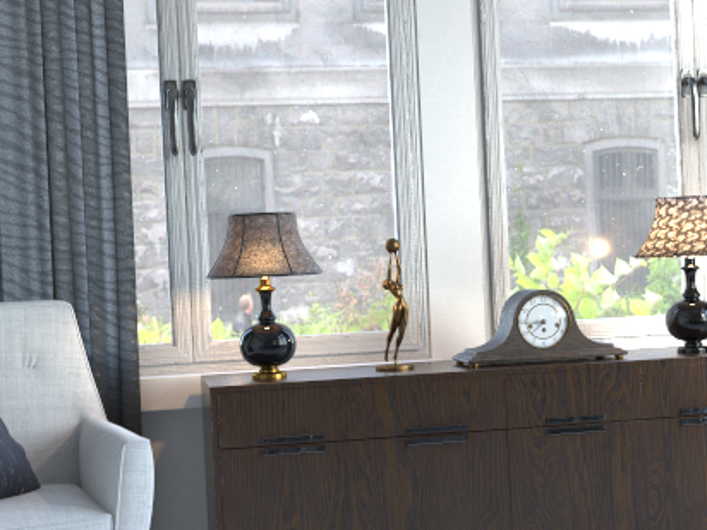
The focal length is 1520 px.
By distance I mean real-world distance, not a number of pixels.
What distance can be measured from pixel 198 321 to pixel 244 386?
0.51 m

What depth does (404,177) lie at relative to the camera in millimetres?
4073

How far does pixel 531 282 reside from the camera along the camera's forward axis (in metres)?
4.16

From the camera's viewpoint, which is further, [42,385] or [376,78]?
[376,78]

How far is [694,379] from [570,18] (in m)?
1.10

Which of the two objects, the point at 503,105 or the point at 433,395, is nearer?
the point at 433,395

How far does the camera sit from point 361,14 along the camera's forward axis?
13.4 ft

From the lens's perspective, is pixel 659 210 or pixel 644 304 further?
pixel 644 304

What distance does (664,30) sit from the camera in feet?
13.8

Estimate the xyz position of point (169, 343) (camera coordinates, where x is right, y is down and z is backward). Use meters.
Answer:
(-0.48, 0.21, -3.99)

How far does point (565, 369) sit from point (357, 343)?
2.13 feet

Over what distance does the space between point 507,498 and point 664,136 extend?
121cm

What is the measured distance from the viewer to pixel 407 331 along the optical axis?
13.4 feet

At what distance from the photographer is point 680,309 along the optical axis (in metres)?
3.79

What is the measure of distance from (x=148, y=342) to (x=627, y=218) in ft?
4.43

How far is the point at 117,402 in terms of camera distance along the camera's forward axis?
385cm

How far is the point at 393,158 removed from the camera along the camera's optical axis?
4075 millimetres

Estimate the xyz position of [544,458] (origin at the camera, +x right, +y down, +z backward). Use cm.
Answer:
(46, 47, -363)

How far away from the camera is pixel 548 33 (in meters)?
4.16

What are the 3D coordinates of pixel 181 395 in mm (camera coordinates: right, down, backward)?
(-439, 334, -3918)

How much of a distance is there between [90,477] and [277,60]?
4.06 feet
